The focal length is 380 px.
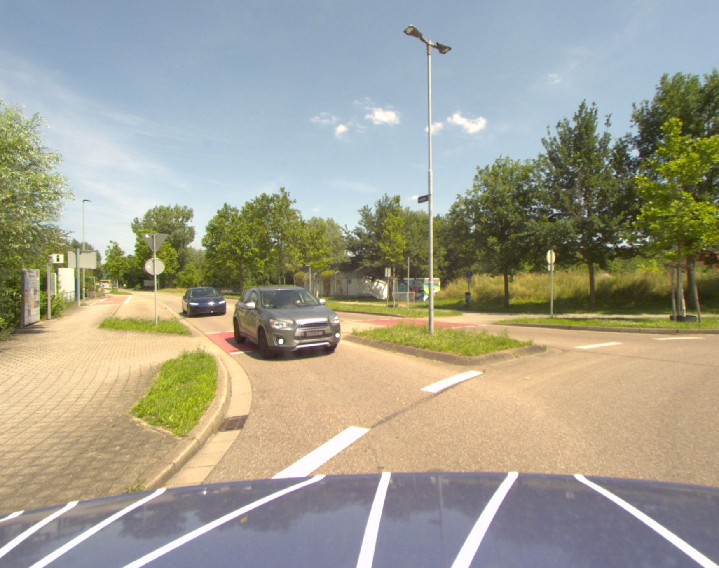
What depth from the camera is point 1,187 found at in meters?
9.17

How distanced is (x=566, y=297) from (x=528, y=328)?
1506 centimetres

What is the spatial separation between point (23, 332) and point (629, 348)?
1873 centimetres

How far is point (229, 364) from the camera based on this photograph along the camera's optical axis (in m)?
8.89

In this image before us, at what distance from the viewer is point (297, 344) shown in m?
8.11

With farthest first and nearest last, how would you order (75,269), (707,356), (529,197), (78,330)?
1. (75,269)
2. (529,197)
3. (78,330)
4. (707,356)

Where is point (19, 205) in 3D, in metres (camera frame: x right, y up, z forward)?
(-8.99, 2.08, 10.75)

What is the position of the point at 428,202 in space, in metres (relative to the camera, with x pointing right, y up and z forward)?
(1.88, 2.16, 9.83)

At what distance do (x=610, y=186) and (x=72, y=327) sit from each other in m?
24.5

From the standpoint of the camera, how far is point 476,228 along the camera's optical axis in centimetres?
2436

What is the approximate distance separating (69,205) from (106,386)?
7.00 m

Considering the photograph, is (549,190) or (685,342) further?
(549,190)

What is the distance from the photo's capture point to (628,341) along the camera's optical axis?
1036cm

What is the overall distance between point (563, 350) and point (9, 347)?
14.2m

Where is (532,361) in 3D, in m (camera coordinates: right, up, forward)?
(3.80, -1.67, 7.86)

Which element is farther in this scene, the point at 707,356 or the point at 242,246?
the point at 242,246

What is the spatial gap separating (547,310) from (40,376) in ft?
79.4

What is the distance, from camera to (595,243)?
61.3 ft

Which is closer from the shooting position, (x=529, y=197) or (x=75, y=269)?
(x=529, y=197)

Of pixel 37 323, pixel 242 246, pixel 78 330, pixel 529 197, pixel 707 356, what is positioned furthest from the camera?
pixel 242 246

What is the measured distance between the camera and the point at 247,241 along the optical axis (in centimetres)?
5017

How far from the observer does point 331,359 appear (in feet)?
29.3

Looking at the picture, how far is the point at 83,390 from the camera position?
6436mm
